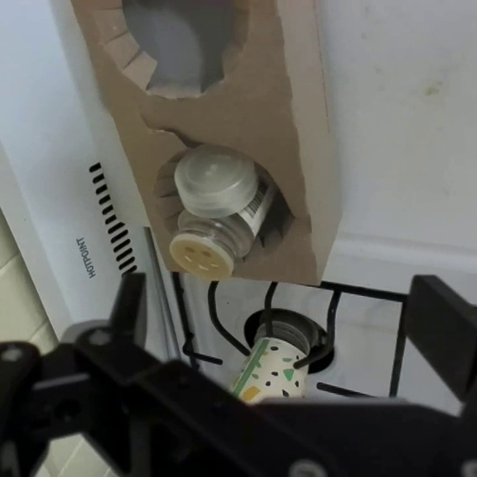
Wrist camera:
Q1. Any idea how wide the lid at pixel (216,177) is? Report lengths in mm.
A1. 44 mm or so.

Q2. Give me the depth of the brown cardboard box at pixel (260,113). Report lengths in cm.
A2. Maybe 23.6 cm.

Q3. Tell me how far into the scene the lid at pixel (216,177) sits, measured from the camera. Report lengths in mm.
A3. Maybe 261 mm.

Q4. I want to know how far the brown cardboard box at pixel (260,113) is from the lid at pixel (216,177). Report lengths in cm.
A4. Somewhere around 4.2 cm.

